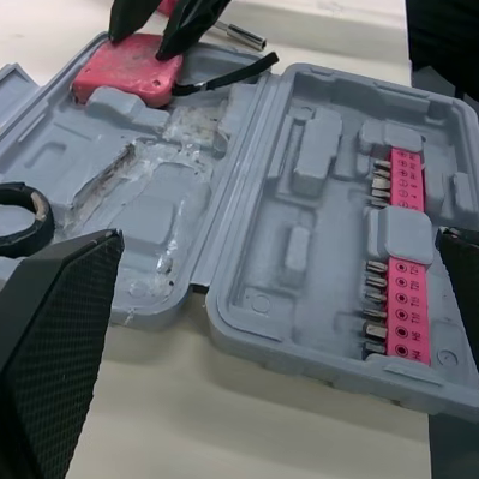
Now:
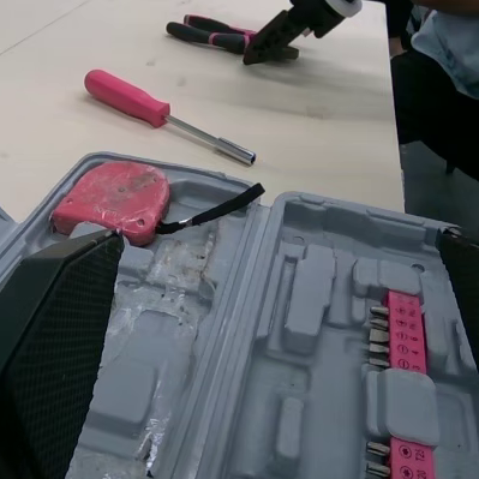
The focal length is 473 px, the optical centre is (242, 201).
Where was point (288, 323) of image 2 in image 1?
[297, 168]
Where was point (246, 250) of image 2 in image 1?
[257, 113]
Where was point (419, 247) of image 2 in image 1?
[422, 120]
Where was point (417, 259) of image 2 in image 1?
[419, 131]
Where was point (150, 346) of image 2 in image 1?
[168, 188]
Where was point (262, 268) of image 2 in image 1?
[272, 126]
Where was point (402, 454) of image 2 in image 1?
[398, 269]
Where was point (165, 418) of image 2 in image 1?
[183, 242]
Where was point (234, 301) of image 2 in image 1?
[246, 153]
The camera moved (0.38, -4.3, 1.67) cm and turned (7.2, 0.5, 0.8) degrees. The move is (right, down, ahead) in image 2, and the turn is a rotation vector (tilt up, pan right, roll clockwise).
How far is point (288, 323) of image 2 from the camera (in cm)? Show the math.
Same point in image 1: (297, 168)
Lens distortion: small
Corrected for the turn = (297, 168) rotated by (-7.2, -0.5, -0.8) degrees = (293, 227)
Parallax in y = 227 - 323 = -96 px
Pixels from centre = 227 - 201 = 26 px
Depth = (focal length · move down - pixels from centre · move ahead) / parallax = (473 · (-4.3) - 26 · 1.67) / (-96) = (-2033.9 - 43.42) / (-96) = -2077.32 / (-96) = 21.6 cm
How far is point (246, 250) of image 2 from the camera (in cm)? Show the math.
Same point in image 1: (257, 113)
Lens distortion: small
Corrected for the turn = (257, 113) rotated by (-7.2, -0.5, -0.8) degrees = (252, 173)
Parallax in y = 173 - 250 = -77 px
Pixels from centre = 173 - 201 = -28 px
Depth = (focal length · move down - pixels from centre · move ahead) / parallax = (473 · (-4.3) - (-28) · 1.67) / (-77) = (-2033.9 - (-46.76)) / (-77) = -1987.14 / (-77) = 25.8 cm
